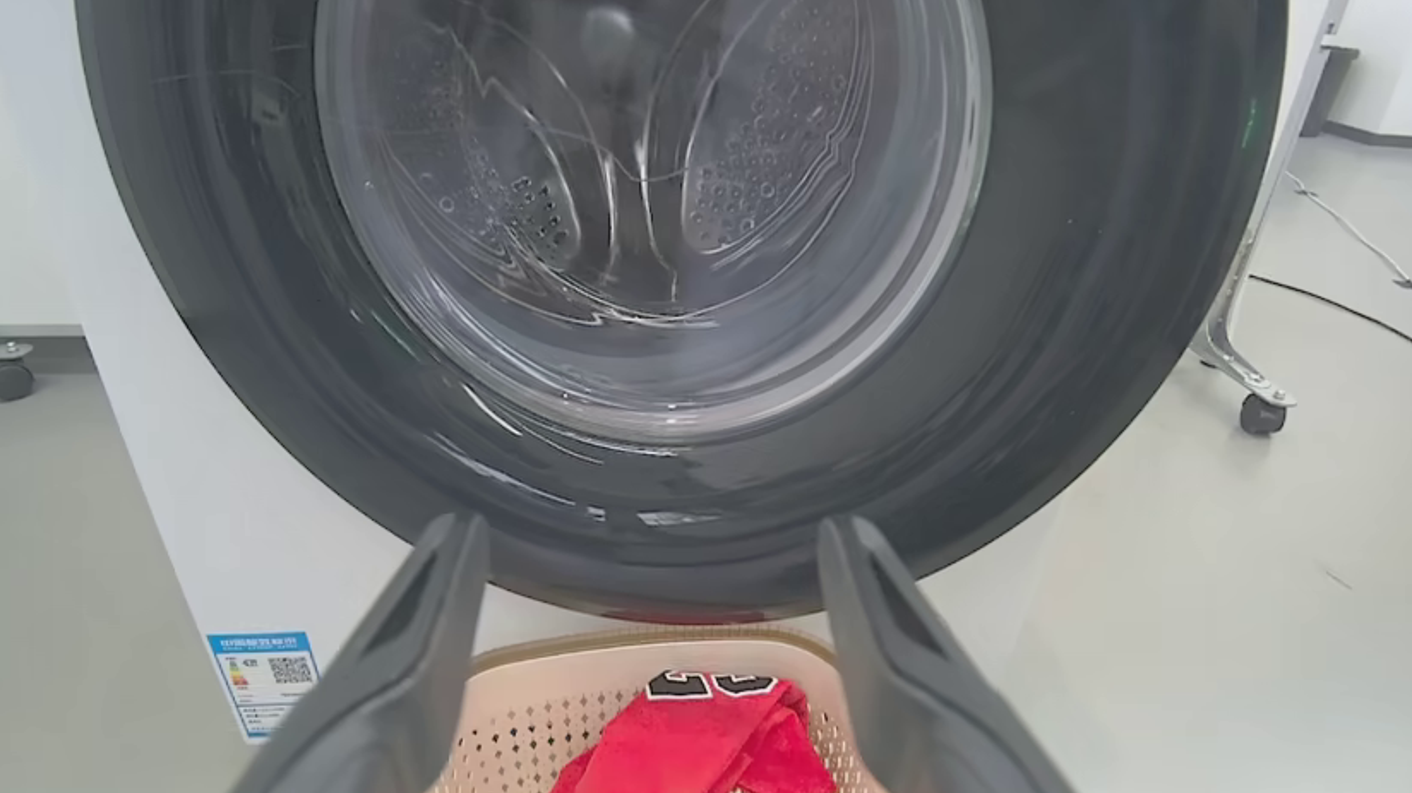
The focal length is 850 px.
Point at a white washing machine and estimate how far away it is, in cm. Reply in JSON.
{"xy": [648, 149], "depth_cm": 45.0}
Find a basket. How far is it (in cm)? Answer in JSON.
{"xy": [550, 689], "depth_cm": 54.7}
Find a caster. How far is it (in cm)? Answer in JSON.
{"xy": [2, 377], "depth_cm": 105.0}
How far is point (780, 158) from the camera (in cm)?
45.0
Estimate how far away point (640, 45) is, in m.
0.421
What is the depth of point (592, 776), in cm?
47.6
